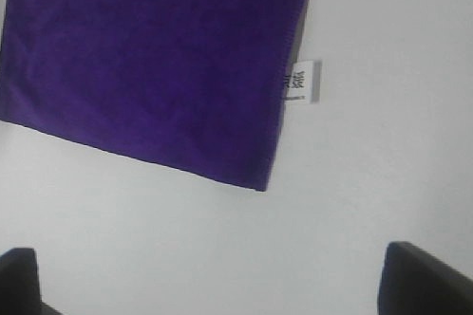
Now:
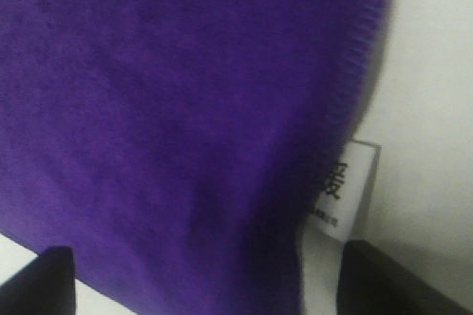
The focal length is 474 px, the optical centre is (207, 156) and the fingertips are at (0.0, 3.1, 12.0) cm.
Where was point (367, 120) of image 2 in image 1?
[309, 50]
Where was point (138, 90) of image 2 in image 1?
[198, 58]
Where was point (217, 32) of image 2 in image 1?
[237, 22]
